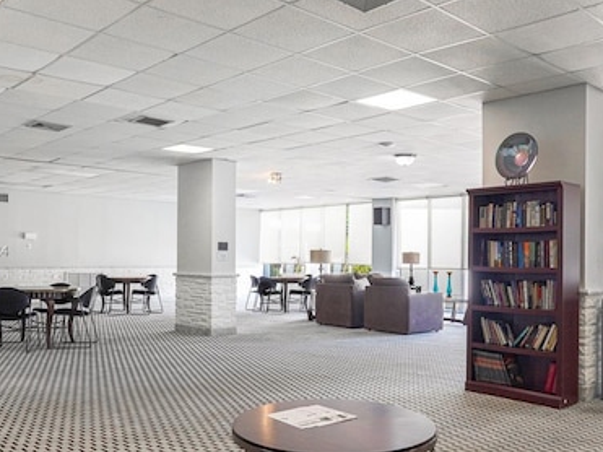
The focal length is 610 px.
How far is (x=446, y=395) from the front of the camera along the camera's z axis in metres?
5.58

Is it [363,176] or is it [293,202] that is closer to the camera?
[363,176]

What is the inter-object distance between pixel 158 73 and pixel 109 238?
38.8 ft

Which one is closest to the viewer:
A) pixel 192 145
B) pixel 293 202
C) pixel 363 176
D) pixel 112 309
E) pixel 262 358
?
pixel 262 358

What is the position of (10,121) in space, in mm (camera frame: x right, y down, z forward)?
(-3554, -1275, 7646)

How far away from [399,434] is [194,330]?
25.5ft

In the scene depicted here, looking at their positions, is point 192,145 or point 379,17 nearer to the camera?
point 379,17

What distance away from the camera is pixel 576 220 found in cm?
547

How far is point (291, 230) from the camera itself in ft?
65.9

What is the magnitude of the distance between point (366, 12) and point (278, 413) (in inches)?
105

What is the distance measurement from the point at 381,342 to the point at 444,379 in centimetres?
274

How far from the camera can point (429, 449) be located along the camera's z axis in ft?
8.78

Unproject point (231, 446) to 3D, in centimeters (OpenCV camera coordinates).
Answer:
(-46, 146, 401)

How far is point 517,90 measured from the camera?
19.2ft

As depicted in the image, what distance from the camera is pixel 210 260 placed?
10.1 metres

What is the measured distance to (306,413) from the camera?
3.03m

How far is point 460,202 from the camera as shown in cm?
1569

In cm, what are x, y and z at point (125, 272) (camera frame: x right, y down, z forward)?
(-480, 128, 1684)

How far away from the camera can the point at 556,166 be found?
18.9 ft

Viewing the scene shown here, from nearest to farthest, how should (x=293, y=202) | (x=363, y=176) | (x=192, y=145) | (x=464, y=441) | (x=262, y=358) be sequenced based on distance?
(x=464, y=441), (x=262, y=358), (x=192, y=145), (x=363, y=176), (x=293, y=202)

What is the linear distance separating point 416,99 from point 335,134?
75.2 inches

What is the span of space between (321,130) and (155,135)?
228cm

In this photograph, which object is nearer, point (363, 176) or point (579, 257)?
point (579, 257)
